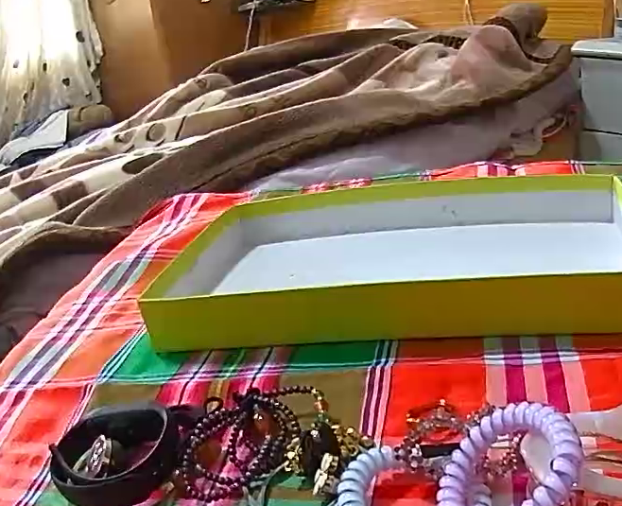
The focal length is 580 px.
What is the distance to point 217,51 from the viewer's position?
84.14 inches

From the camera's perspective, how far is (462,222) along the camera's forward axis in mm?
393

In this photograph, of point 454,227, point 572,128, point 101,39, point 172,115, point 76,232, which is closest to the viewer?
point 454,227

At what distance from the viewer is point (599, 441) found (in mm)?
149

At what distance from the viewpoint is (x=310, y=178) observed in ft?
2.37

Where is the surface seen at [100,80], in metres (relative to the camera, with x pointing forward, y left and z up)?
(2.565, 1.013, 0.844)

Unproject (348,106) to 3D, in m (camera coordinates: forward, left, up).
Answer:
(0.824, -0.046, 0.212)

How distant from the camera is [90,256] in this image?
0.62 meters

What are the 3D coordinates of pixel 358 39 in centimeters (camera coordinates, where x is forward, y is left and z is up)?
(150.8, -10.1, 58.3)

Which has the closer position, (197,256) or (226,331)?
(226,331)

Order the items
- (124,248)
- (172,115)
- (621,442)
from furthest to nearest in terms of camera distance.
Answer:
(172,115)
(124,248)
(621,442)

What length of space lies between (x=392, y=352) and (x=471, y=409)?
59 mm

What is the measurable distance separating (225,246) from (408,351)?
193 millimetres

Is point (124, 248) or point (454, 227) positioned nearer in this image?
point (454, 227)

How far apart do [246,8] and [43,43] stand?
1020 mm

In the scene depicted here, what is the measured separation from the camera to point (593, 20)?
3.933 ft

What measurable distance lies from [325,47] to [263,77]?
0.20 meters

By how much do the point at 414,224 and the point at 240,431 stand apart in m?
0.22

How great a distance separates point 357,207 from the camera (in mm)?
415

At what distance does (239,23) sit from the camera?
7.071 ft

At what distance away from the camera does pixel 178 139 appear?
1.21 meters

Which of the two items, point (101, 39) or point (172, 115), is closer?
point (172, 115)

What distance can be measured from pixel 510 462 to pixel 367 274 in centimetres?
18.6
